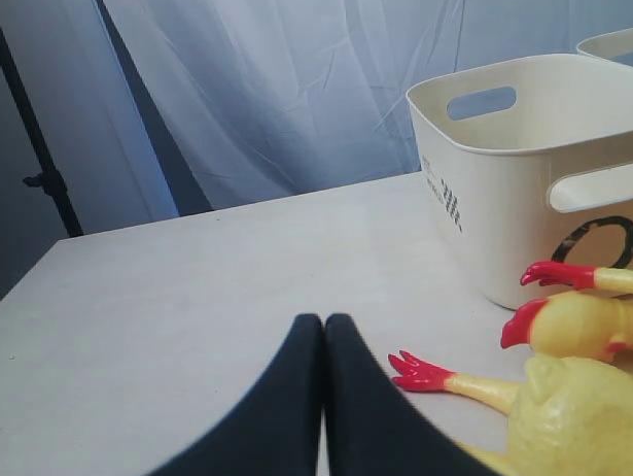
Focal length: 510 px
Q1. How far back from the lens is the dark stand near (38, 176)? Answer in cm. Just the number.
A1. 78.4

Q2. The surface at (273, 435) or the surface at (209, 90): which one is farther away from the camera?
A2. surface at (209, 90)

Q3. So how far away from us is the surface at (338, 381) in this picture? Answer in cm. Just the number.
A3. 8.8

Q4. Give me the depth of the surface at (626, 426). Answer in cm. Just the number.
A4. 23.6

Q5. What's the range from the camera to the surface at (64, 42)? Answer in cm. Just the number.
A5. 93.6

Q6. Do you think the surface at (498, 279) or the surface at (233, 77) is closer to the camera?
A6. surface at (498, 279)

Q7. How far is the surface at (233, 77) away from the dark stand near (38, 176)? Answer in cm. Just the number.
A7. 33.7

